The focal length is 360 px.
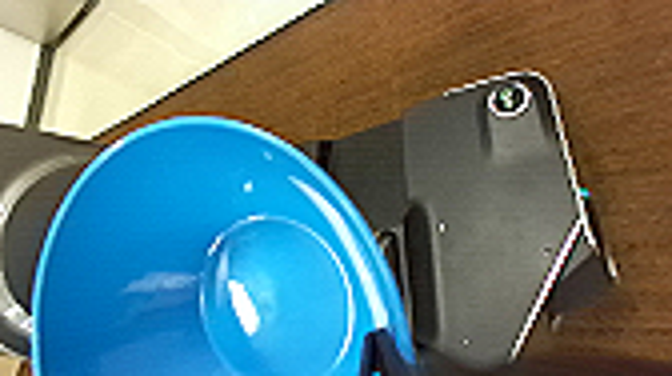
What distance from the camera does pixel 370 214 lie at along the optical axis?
2.106ft

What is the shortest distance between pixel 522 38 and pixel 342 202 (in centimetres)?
72.1

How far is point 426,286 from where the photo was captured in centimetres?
51.7

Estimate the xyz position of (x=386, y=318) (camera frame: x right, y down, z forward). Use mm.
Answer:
(18, 46, 128)

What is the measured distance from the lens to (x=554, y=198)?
467 mm

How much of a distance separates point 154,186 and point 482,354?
1.410ft

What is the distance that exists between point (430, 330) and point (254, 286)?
0.364 m

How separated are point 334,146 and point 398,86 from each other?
209 millimetres

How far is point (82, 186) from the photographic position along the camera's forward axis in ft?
0.570

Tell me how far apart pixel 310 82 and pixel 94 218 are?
845 mm

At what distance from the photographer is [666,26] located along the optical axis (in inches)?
22.43

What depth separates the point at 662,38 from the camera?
1.871 feet

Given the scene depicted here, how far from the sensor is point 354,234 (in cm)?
14.7

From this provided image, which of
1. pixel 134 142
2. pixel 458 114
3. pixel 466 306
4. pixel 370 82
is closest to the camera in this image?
pixel 134 142

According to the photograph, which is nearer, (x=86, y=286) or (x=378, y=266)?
(x=378, y=266)

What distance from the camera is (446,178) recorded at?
0.556m

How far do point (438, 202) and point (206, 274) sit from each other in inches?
16.16

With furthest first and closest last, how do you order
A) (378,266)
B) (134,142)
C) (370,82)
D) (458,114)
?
1. (370,82)
2. (458,114)
3. (134,142)
4. (378,266)

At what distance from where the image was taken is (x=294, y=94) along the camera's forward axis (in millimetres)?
986

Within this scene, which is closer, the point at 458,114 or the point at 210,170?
the point at 210,170

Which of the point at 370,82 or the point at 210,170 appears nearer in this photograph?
the point at 210,170

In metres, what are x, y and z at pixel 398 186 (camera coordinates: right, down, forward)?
(0.109, -0.003, 0.630)

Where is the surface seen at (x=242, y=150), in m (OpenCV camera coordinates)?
(-0.044, -0.018, 0.170)
